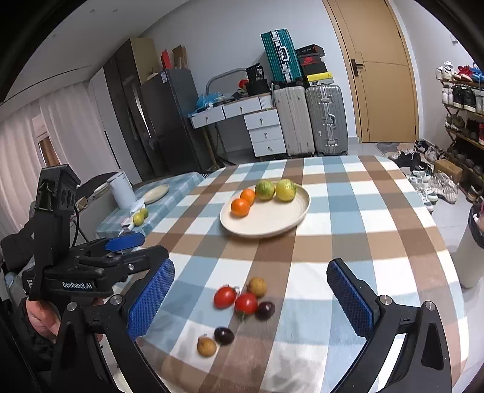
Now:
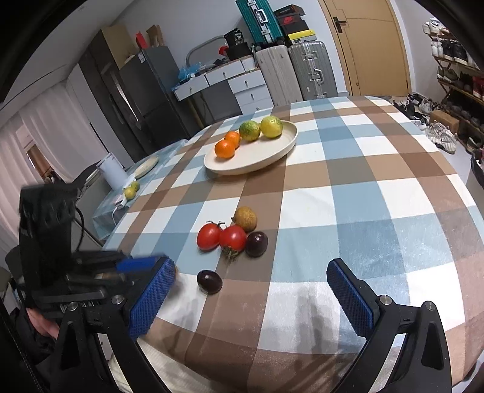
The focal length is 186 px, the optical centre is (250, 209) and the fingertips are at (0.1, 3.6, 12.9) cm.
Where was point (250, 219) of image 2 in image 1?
[262, 289]
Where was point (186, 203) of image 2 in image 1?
[200, 255]
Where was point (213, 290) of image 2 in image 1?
[226, 342]
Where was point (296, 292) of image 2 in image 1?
[295, 350]
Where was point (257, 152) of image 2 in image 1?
[271, 217]
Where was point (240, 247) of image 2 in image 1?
[252, 311]
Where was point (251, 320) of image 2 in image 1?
[256, 368]
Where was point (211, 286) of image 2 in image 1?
[225, 339]
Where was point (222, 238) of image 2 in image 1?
[237, 302]
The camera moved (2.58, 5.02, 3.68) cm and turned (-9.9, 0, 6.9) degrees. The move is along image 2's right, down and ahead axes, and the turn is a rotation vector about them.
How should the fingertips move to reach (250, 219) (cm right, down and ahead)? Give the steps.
Match in image 1: (262, 289)
Lens distortion: too large to triangulate
Estimated depth ≈ 20.3 cm
Right of the camera = (x - centre x) * depth / focal length = (250 - 250) * 20.3 / 186 = 0.0 cm
Down from the camera = (y - centre y) * depth / focal length = (219 - 209) * 20.3 / 186 = 1.1 cm
From the fingertips = (right, down, depth) - fingertips = (0.0, 1.1, 20.3) - (0.1, 3.6, 12.9) = (-0.1, -2.5, 7.4) cm
Is that point where the fingertips would close? no
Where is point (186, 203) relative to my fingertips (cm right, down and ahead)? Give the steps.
Match in image 1: (200, 255)
Lens distortion: too large to triangulate
Estimated depth ≈ 31.3 cm
Right of the camera ≈ -11.3 cm
Down from the camera ≈ -1.0 cm
From the fingertips = (right, down, depth) - fingertips = (-11.3, -1.0, 31.3) - (0.1, 3.6, 12.9) = (-11.4, -4.6, 18.4) cm
Is that point where the fingertips would close? no
